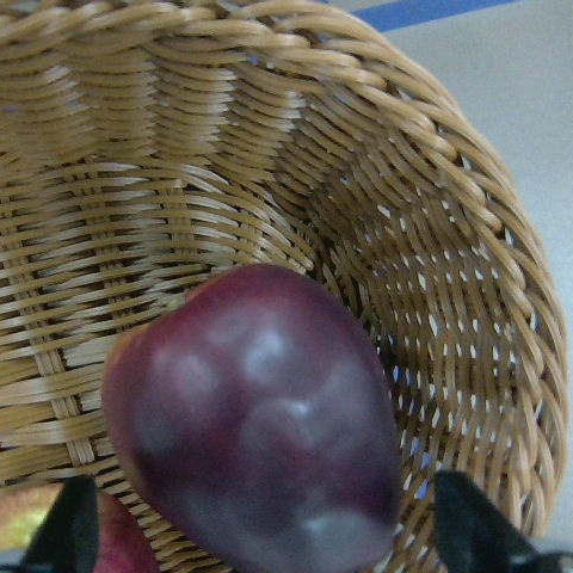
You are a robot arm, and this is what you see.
Operator: Shifting the gripper to the camera's left: is that moving closer to the red apple at (5,524)?
A) yes
B) no
Robot: A
Operator: When the red apple at (5,524) is pulled away from the maroon apple at (248,411), which side of the red apple at (5,524) goes last, left or right?
A) left
B) right
Robot: B
